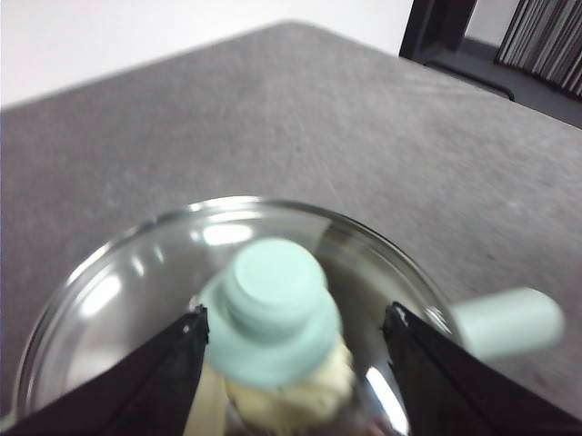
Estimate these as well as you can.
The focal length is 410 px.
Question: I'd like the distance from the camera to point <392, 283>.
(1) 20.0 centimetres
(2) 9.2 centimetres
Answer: 1

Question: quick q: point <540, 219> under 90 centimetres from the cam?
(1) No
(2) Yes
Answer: 2

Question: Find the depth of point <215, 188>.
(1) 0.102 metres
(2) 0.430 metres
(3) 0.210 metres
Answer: 2

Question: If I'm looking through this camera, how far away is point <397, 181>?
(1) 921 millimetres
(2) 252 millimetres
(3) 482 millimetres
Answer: 3

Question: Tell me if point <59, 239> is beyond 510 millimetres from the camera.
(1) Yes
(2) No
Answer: 2

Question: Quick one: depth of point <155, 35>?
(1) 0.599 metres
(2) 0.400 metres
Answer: 1

